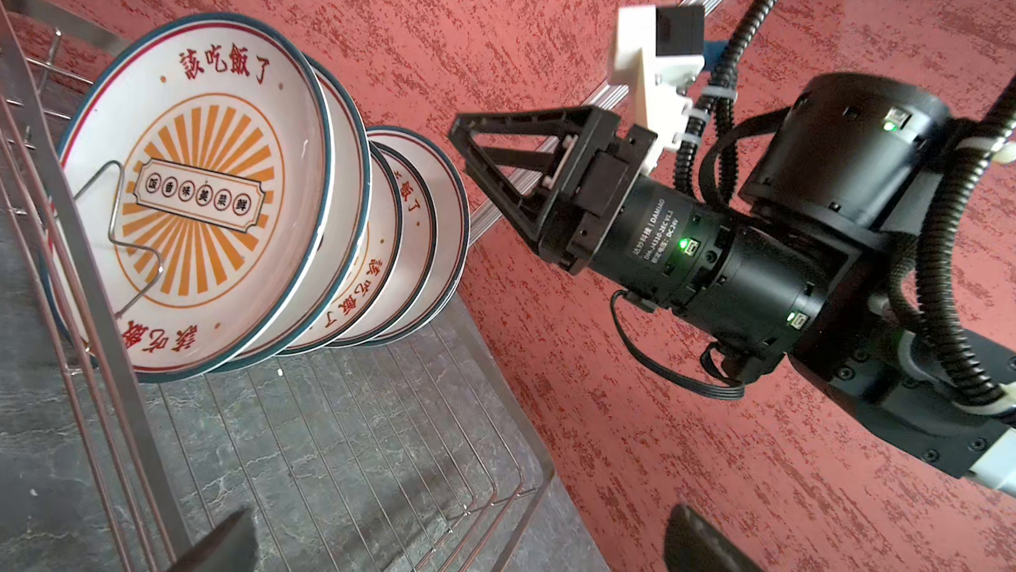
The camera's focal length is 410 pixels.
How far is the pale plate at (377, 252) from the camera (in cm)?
29.0
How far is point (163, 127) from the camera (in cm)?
26.2
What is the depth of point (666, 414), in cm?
66.2
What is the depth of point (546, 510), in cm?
56.1
